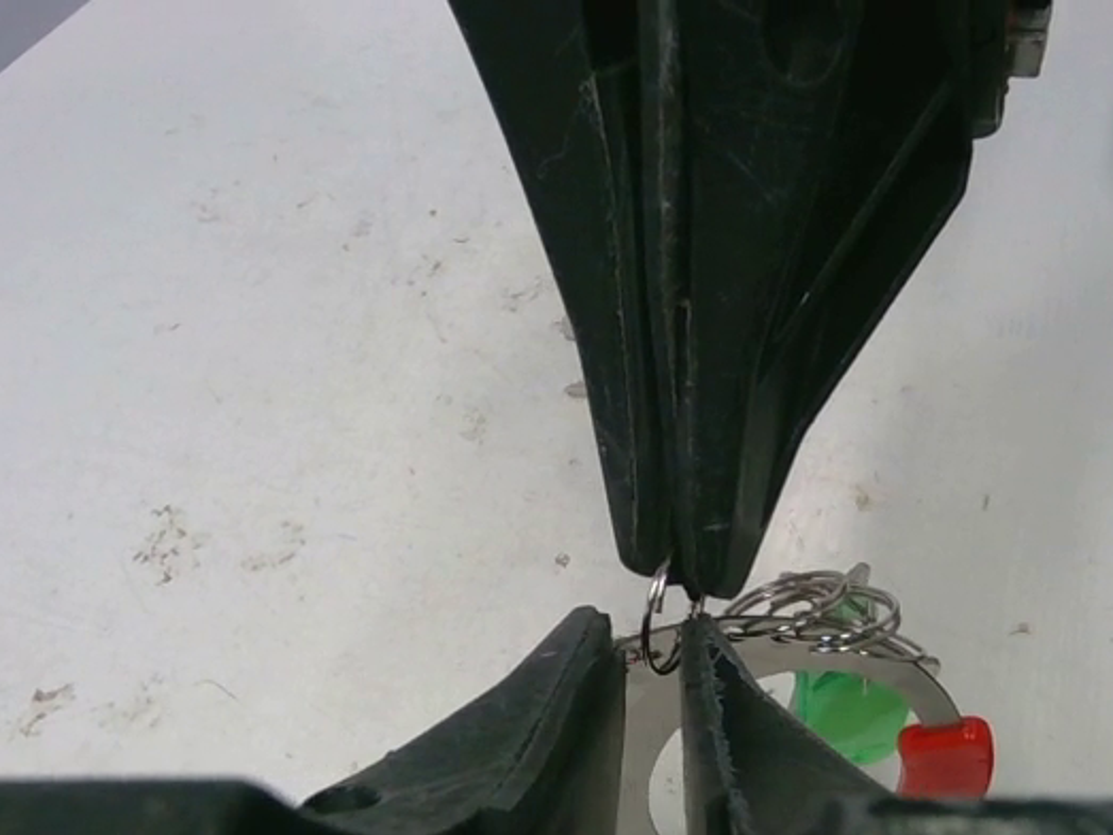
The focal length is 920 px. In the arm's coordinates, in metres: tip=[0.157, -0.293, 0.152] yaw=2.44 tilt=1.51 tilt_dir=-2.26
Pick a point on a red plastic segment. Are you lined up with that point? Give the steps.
Red plastic segment: pixel (948, 755)
Spot straight below the gripper: (644, 627)
Error right in the image: about 0.053 m
Error up in the image: about -0.007 m
Image right, in the arm's axes = (cos(yaw), sin(yaw)) = (cos(2.44), sin(2.44)) = (-0.764, 0.645)
Image up, in the arm's axes = (-sin(yaw), cos(yaw)) = (-0.645, -0.764)
Move = error right * image right + error up * image up = 0.053 * (-0.764, 0.645) + (-0.007) * (-0.645, -0.764) = (-0.036, 0.040) m
Target = tip + move = (0.157, -0.293) + (-0.036, 0.040) = (0.121, -0.253) m
Distance to move = sqrt((-0.036)^2 + 0.040^2) = 0.054 m
Lined up (within 0.02 m)? 0.054 >= 0.02, so no
